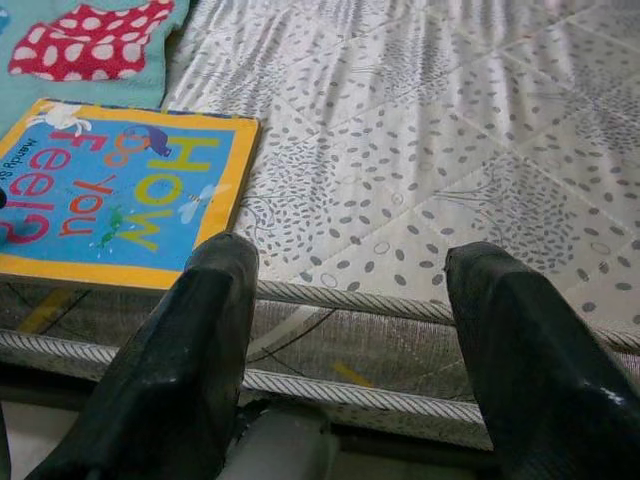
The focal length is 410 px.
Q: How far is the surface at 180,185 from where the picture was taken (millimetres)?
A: Roughly 281 millimetres
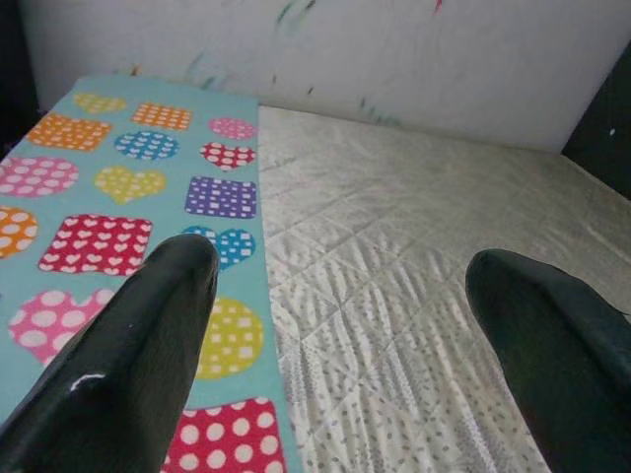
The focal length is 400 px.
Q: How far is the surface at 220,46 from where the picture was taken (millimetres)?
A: Roughly 1124 millimetres
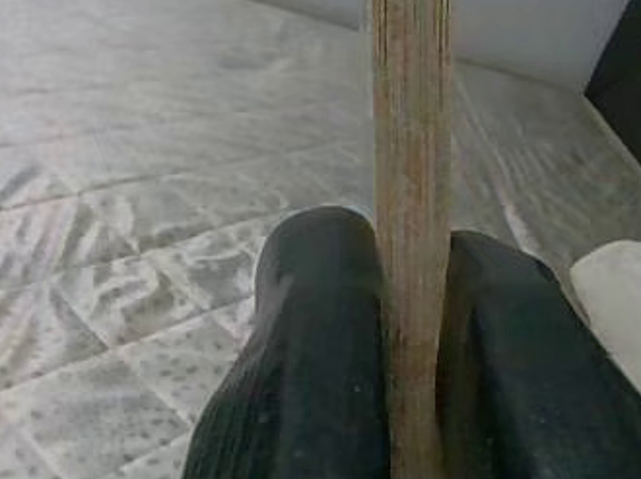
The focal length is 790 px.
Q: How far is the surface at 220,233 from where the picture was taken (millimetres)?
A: Roughly 767 millimetres
